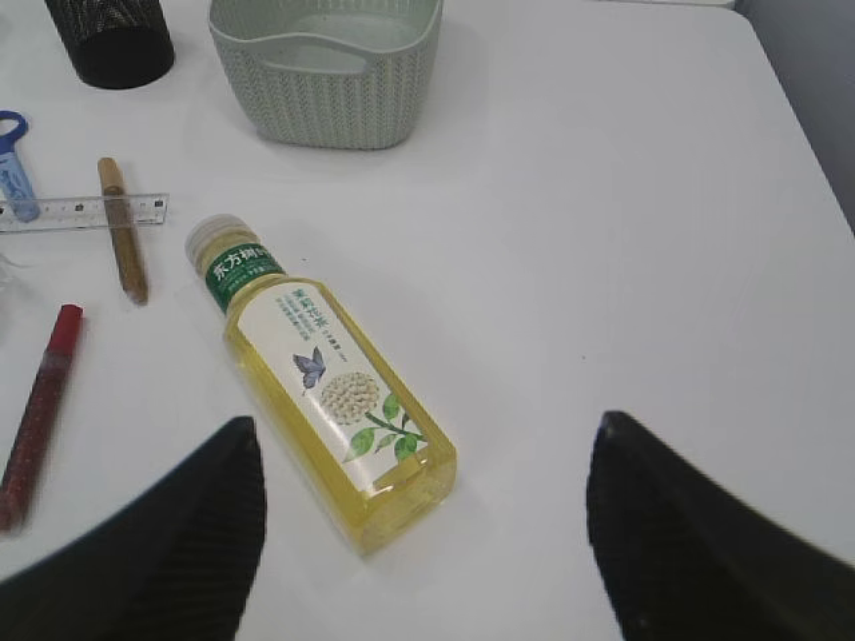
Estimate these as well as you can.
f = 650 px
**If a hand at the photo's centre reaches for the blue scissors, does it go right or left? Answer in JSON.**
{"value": "left"}

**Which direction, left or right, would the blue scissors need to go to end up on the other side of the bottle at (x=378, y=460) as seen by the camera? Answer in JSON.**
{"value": "right"}

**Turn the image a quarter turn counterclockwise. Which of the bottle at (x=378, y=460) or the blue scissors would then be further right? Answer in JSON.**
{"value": "the bottle"}

